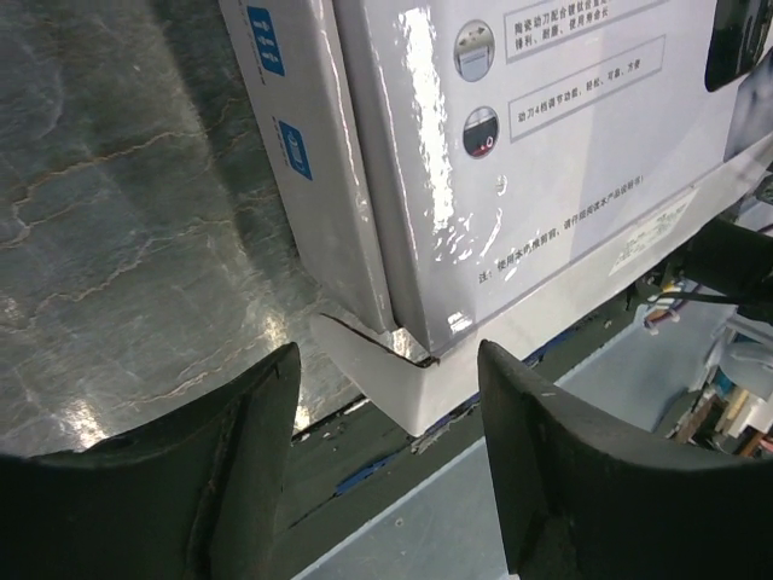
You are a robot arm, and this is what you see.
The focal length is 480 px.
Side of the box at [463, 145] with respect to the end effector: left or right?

right

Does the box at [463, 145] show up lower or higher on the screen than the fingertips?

higher

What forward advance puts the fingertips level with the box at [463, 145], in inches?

1.1 in

